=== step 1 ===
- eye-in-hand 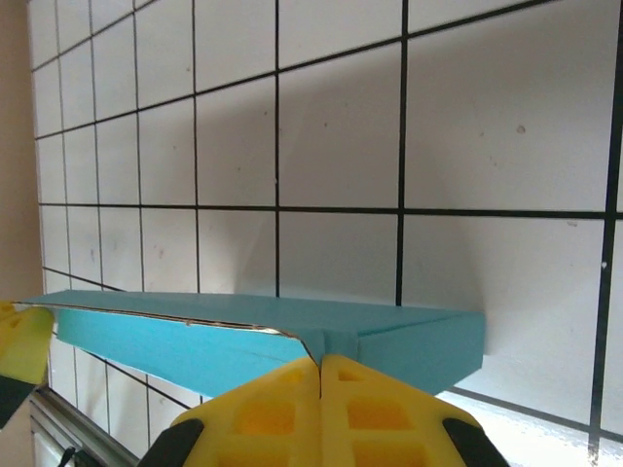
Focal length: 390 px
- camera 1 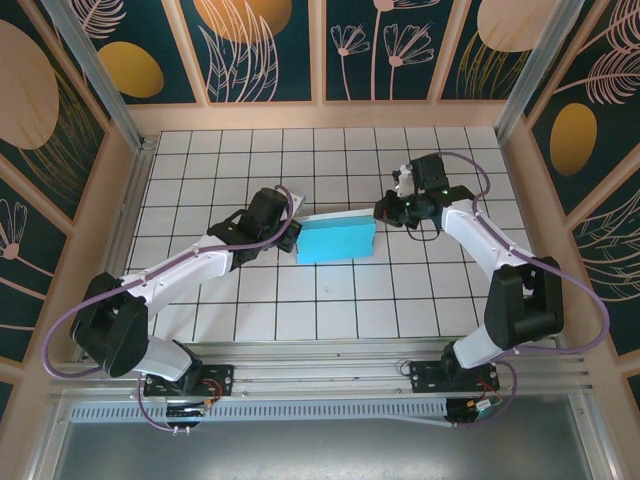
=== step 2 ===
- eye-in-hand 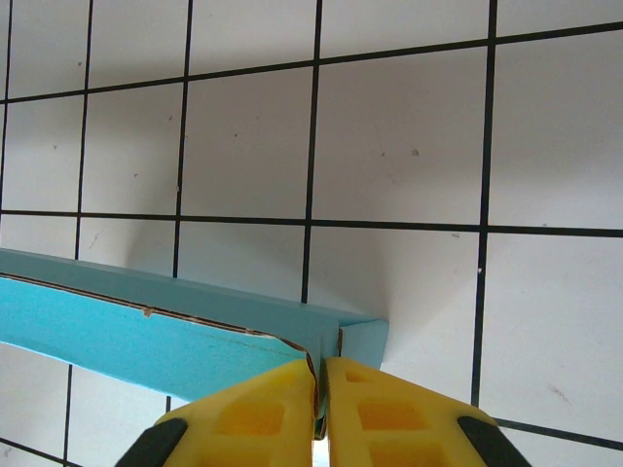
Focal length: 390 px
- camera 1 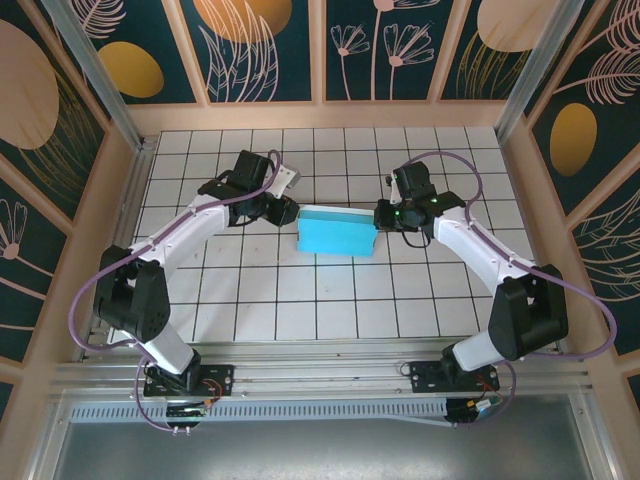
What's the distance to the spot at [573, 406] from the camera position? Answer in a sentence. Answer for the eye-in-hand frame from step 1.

The distance between the lens and the spot at [573, 406] is 0.18 m.

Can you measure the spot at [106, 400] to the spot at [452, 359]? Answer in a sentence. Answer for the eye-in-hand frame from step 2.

A string stretched from the spot at [106, 400] to the spot at [452, 359] would measure 0.26 m.

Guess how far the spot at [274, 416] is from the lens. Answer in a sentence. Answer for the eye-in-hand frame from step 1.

The spot at [274, 416] sits 0.07 m from the camera.

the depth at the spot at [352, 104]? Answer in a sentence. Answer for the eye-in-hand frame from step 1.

Measured from the camera, the spot at [352, 104] is 0.24 m away.

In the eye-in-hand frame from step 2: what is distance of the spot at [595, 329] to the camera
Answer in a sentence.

The photo places the spot at [595, 329] at a depth of 0.18 m.

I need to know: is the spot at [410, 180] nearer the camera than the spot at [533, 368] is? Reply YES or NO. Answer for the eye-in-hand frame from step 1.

NO

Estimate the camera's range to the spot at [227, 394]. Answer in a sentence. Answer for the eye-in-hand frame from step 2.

The spot at [227, 394] sits 0.07 m from the camera.

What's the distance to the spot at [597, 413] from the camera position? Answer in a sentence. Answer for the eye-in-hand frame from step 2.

Looking through the camera, the spot at [597, 413] is about 0.18 m away.

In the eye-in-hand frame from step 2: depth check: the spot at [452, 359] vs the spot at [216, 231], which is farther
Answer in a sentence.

Out of the spot at [452, 359] and the spot at [216, 231], the one further from the camera is the spot at [216, 231].

